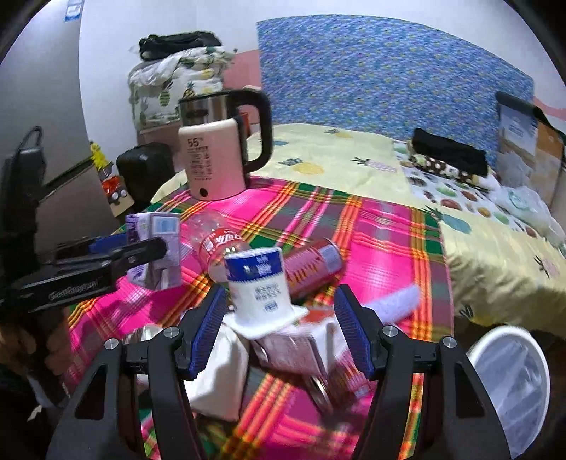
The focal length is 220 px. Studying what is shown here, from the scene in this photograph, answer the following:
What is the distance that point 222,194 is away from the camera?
435 millimetres

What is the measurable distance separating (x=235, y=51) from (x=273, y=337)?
52.27 inches

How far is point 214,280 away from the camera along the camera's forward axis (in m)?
0.249

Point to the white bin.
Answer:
(509,386)

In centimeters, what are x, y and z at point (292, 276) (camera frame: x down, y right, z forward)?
(4.1, 1.6, 21.6)

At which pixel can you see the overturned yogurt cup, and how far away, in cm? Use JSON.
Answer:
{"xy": [260, 287], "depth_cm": 16.0}

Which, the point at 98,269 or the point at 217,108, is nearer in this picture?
the point at 98,269

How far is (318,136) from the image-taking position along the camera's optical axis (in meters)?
1.091

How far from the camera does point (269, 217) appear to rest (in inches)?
14.84

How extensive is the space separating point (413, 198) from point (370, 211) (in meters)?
0.342

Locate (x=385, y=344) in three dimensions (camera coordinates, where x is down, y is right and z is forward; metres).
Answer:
(0.042, 0.041, 0.068)

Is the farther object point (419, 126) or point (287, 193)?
point (419, 126)

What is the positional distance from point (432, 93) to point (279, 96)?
993 millimetres

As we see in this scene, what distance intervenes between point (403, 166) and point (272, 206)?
75.6cm

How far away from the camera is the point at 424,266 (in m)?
0.265

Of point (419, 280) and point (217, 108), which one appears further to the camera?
point (217, 108)

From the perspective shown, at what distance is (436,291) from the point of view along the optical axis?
0.230 meters

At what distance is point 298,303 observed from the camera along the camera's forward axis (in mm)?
239

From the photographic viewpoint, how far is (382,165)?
0.809 metres
